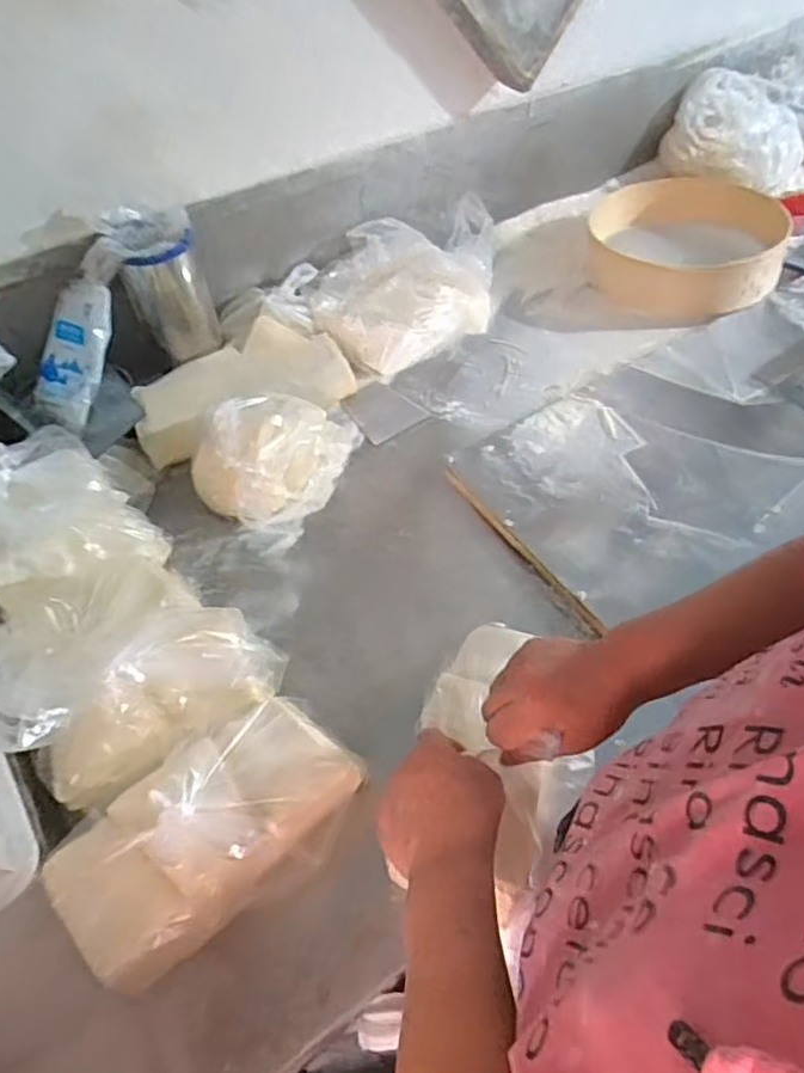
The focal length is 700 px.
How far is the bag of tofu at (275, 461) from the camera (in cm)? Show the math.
Endpoints: (203, 429), (335, 490)
Actual size ~ 16.9 cm
Apparent size = sqrt((335 - 203)**2 + (490 - 429)**2) = 145 px
Depth = focal length * actual size / apparent size = 700 * 16.9 / 145 = 81.6 cm
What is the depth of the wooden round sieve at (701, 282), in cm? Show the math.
Endpoints: (586, 248), (788, 248)
Actual size ~ 32.2 cm
Apparent size = 788 - 586 = 202 px
Depth = focal length * actual size / apparent size = 700 * 32.2 / 202 = 111.6 cm
